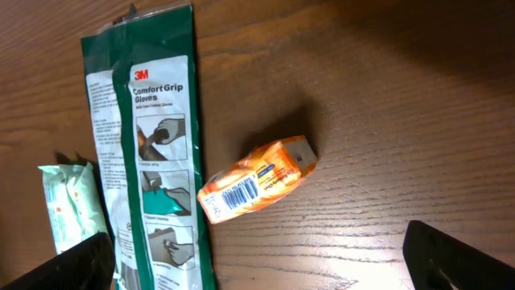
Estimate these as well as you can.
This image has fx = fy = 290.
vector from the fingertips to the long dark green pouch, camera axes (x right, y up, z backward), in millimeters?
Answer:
(-99, 119, -157)
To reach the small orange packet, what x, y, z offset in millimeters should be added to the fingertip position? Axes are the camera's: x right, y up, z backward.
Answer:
(6, 16, -78)
